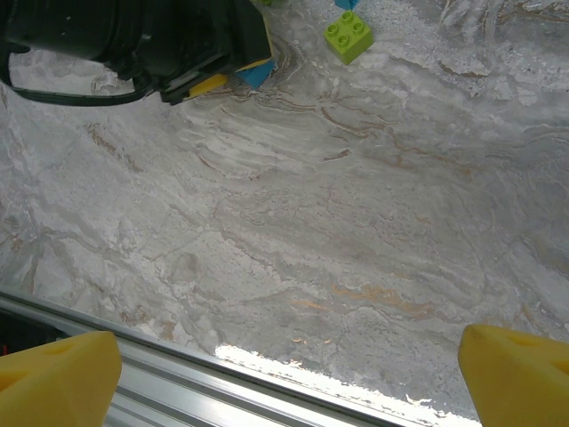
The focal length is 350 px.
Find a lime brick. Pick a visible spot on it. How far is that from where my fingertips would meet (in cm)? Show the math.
Where the fingertips would meet: at (289, 345), depth ~ 9.3 cm
Lime brick: at (348, 36), depth ~ 30.2 cm
Forward = object depth - fingertip depth = 30.2 - 9.3 = 20.9 cm
Right of the fingertips ~ 5.4 cm
Down from the fingertips ~ -19.1 cm
Total distance = sqrt(forward**2 + right**2 + down**2) = sqrt(20.9**2 + 5.4**2 + (-19.1)**2) = 28.8 cm
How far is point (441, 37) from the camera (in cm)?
29.1
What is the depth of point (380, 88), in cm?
30.3
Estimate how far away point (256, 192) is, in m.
0.329
